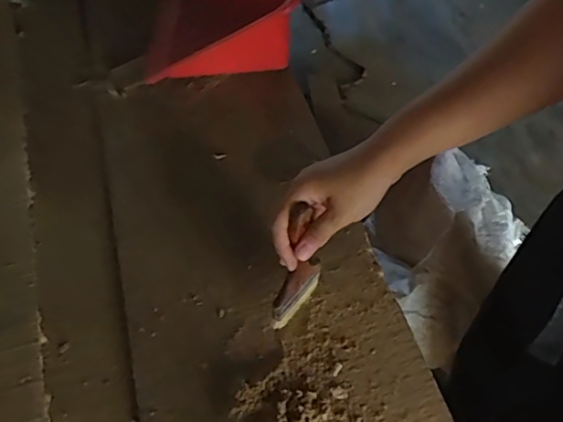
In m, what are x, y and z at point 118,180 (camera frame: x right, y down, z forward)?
(-0.220, -0.041, 0.728)

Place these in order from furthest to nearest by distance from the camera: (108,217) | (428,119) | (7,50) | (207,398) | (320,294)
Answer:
(7,50), (108,217), (320,294), (207,398), (428,119)

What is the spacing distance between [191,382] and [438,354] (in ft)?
1.53

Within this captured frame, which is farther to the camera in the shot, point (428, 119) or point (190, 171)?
point (190, 171)

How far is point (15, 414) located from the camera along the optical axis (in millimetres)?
514

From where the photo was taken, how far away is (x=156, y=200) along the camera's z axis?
0.71m

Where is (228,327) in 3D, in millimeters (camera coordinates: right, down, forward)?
(-59, 131, 607)

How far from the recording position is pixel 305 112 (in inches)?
31.12

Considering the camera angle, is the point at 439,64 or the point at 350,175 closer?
the point at 350,175

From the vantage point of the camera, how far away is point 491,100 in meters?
0.41

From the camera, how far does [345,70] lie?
166.2 centimetres

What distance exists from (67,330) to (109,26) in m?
0.63

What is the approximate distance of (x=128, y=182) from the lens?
0.72 meters

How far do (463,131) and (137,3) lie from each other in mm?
775

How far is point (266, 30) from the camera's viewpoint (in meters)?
0.74

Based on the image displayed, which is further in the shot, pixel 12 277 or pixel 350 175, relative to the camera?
pixel 12 277

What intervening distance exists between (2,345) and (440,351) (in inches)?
25.02

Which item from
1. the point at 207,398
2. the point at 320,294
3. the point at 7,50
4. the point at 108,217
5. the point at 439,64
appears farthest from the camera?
the point at 439,64

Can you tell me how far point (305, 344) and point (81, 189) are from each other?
0.36 metres

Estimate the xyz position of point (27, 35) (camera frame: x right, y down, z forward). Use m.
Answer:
(-0.438, -0.304, 0.933)

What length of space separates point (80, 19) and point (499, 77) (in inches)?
31.77

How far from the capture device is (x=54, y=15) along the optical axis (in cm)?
93.6

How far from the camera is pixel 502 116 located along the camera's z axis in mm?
415
